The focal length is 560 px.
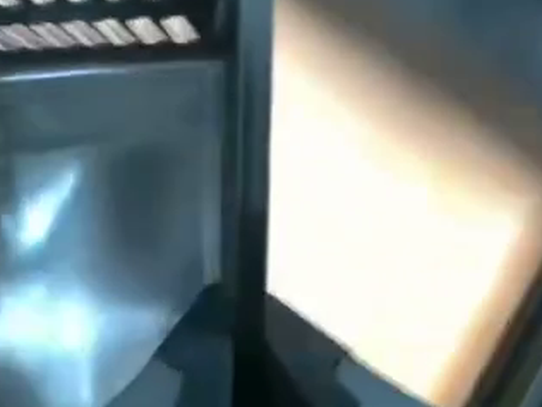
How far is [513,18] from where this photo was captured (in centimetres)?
22.8

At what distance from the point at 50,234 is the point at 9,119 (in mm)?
34

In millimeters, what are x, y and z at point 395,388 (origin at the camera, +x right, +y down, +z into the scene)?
(15, 22, 70)

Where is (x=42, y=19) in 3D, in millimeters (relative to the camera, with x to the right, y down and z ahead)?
(-51, -41, 118)

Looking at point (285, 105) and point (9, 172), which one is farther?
point (285, 105)

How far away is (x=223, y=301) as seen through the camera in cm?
9.5

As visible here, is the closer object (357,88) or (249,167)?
(249,167)

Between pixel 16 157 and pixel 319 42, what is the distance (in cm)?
12.2

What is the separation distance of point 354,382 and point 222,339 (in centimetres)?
2.0

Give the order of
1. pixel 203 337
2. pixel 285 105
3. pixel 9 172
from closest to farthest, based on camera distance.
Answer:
pixel 203 337, pixel 9 172, pixel 285 105

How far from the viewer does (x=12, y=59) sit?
14.0cm

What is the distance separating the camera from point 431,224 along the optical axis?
23.2 cm

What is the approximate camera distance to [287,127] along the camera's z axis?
0.21m

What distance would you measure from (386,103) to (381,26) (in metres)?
0.03

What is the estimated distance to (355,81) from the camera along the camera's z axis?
22.0 cm

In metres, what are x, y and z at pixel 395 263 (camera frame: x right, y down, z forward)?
(0.047, 0.023, 0.226)

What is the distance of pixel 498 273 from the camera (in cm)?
24.1

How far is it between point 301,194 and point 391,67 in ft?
0.20

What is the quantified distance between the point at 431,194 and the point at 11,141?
0.16 m

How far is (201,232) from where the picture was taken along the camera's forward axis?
149 millimetres

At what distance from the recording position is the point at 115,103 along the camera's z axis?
0.477 ft

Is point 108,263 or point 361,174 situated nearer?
point 108,263

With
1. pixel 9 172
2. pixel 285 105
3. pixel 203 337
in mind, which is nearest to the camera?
pixel 203 337
